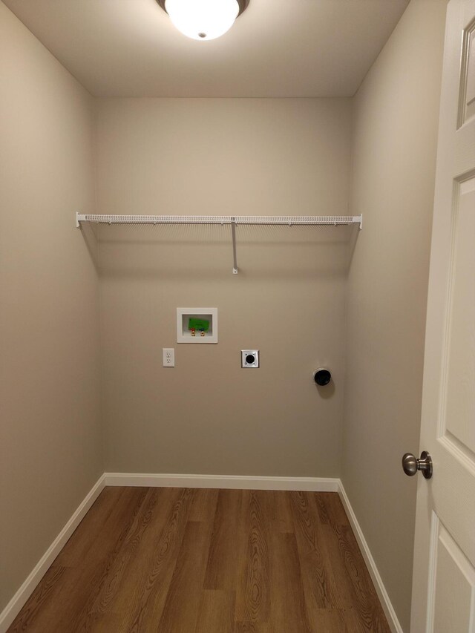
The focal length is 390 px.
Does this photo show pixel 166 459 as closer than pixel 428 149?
No

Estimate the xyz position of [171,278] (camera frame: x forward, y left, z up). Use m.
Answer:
(2.54, 0.43, 0.25)

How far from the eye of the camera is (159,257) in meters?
2.53

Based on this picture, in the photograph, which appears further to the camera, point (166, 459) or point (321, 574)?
point (166, 459)

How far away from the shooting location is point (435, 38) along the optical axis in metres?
1.31

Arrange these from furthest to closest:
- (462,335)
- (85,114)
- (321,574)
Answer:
(85,114) → (321,574) → (462,335)

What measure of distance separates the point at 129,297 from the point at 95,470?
3.83ft

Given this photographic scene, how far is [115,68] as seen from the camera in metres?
2.07

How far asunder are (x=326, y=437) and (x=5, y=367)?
6.48ft

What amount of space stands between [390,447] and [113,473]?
192 centimetres

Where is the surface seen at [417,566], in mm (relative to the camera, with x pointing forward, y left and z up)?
(1091, -508, -706)

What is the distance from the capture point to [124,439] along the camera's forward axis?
2.69 meters

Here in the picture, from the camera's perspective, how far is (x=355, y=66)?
2.01 meters

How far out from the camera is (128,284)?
256 centimetres

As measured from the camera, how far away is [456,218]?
89 cm

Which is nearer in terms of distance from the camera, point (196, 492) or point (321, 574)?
point (321, 574)

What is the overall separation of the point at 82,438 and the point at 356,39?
8.42 ft

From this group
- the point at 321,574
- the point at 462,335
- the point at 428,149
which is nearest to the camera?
the point at 462,335

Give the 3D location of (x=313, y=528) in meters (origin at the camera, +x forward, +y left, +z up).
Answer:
(2.27, -0.45, -1.24)

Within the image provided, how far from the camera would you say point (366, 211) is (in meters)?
2.09

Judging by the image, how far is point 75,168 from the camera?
2207mm

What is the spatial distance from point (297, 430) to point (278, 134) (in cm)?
194

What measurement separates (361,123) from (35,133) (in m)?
1.71
